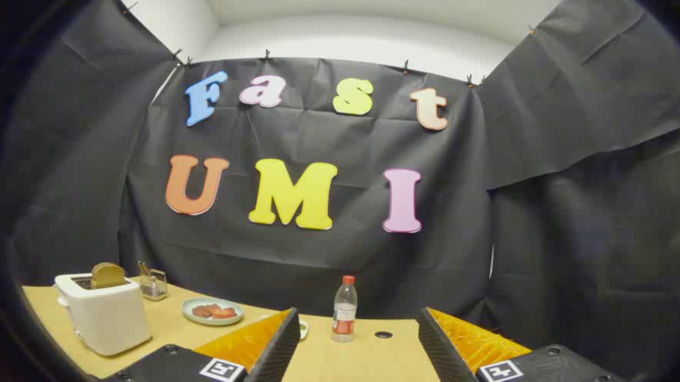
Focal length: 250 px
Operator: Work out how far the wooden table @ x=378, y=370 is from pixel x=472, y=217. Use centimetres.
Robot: 84.0 centimeters
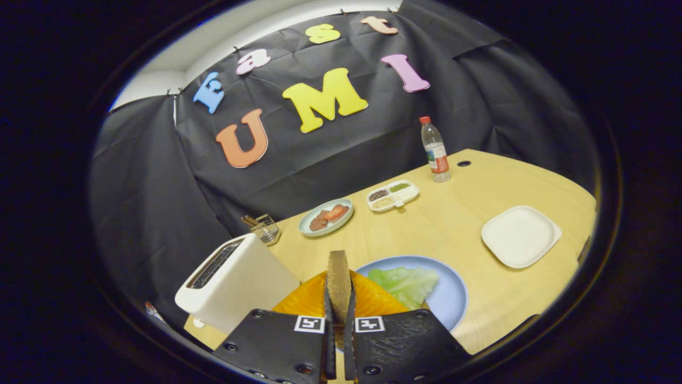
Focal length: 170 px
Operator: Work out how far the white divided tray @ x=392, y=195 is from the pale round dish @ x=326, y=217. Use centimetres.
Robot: 23.9 centimeters
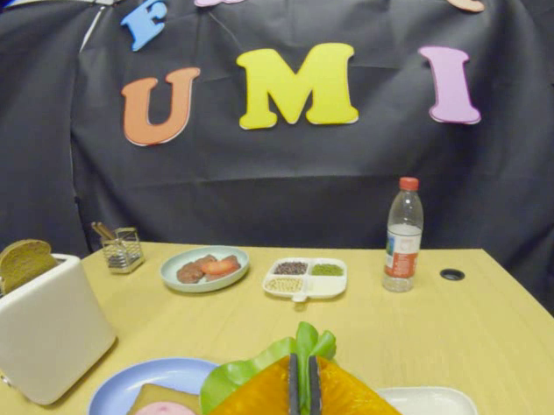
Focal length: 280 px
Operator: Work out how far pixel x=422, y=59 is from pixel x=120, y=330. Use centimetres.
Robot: 111.1 centimeters
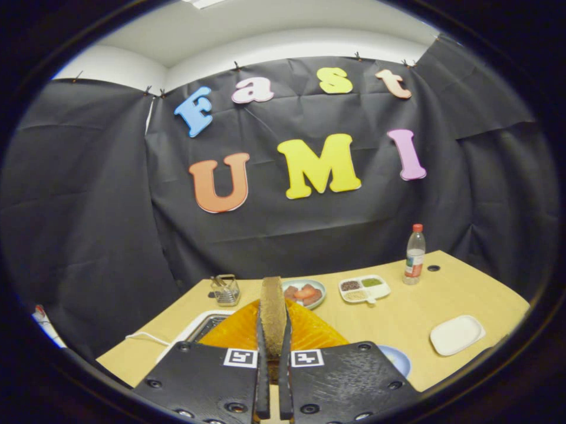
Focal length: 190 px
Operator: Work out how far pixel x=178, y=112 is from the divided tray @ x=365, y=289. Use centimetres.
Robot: 141.9 centimeters
